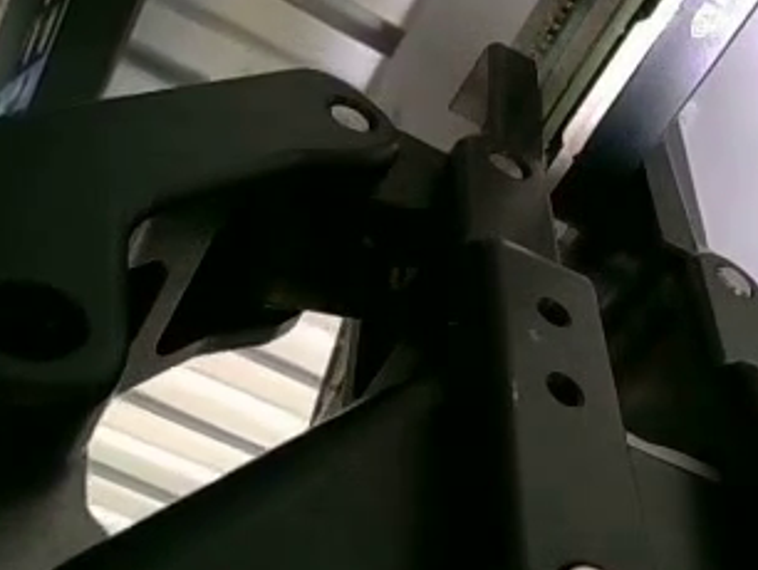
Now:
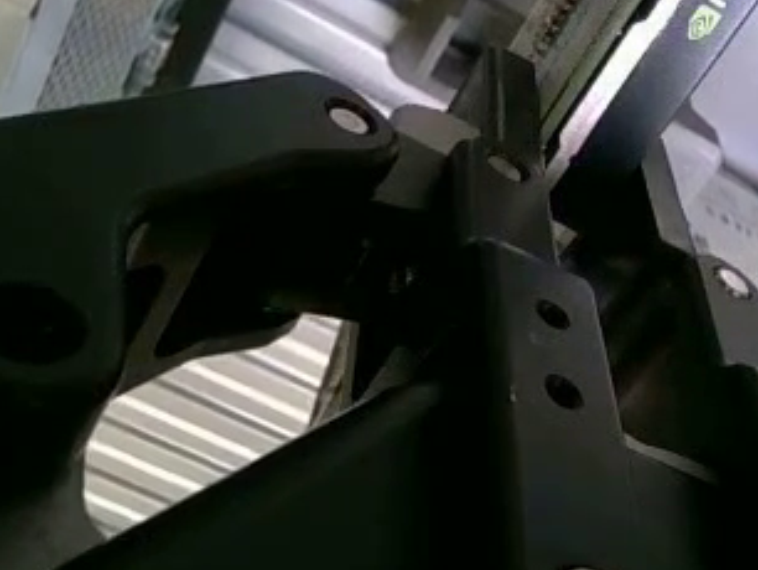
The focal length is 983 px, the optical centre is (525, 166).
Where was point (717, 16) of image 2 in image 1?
moved
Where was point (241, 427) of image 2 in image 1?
out of view
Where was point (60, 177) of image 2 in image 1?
on the gripper
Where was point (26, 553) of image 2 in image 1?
on the gripper
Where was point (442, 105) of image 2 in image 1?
hidden
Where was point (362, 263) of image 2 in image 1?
on the gripper
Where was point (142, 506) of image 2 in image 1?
out of view
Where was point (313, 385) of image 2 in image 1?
out of view
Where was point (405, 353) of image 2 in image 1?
on the gripper
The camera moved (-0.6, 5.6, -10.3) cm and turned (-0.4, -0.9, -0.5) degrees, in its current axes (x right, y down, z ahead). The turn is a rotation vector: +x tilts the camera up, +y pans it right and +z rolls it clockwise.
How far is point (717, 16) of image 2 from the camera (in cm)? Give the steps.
In image 1: it moved, so can't triangulate
Depth by eye ≈ 12.9 cm
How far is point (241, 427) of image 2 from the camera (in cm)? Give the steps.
In image 1: out of view, so can't triangulate
Depth by eye ≈ 50.1 cm
